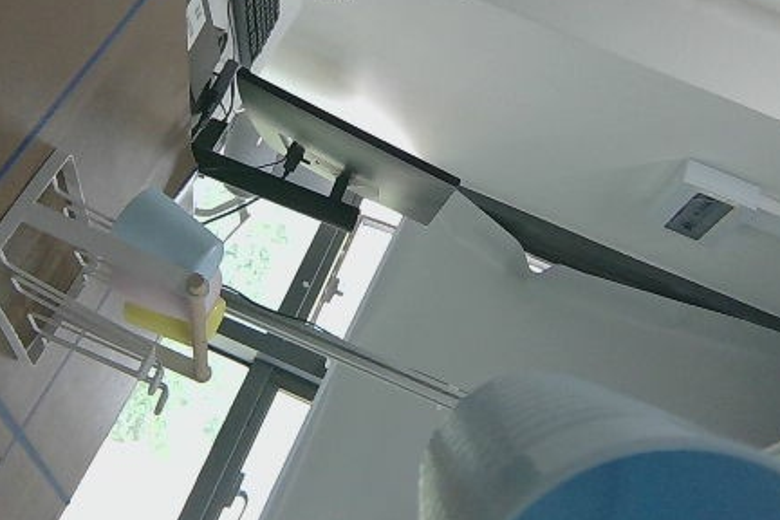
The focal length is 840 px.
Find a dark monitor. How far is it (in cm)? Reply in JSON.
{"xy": [385, 176], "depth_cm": 116.5}
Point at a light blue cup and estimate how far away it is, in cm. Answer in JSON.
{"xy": [558, 479], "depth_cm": 16.5}
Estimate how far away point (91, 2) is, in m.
0.680
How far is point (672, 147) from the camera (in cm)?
259.0
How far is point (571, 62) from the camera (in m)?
2.464
